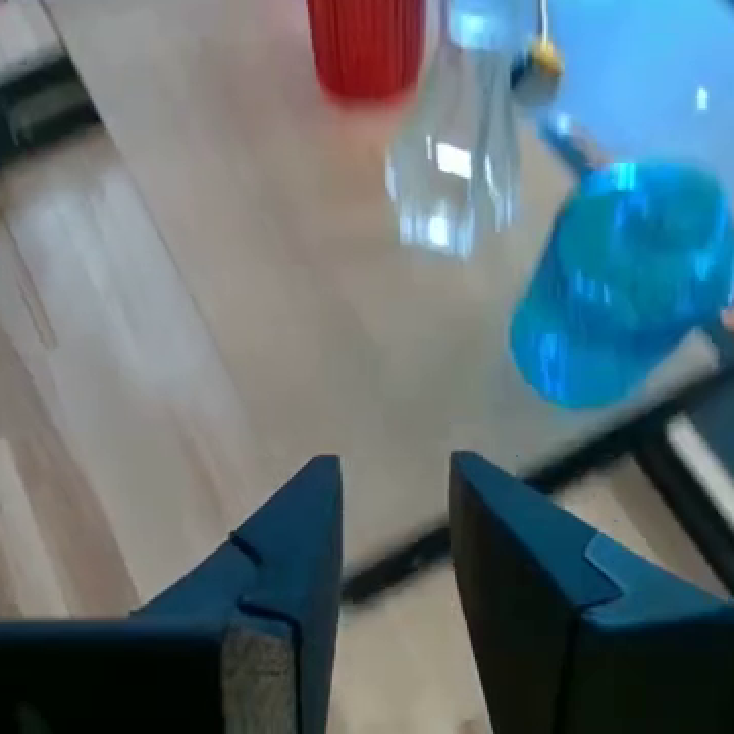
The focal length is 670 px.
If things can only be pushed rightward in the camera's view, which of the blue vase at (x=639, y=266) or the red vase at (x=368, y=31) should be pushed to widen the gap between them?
the blue vase
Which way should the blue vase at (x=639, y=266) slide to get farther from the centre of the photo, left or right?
right
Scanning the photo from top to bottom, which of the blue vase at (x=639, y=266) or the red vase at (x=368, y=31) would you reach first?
the red vase
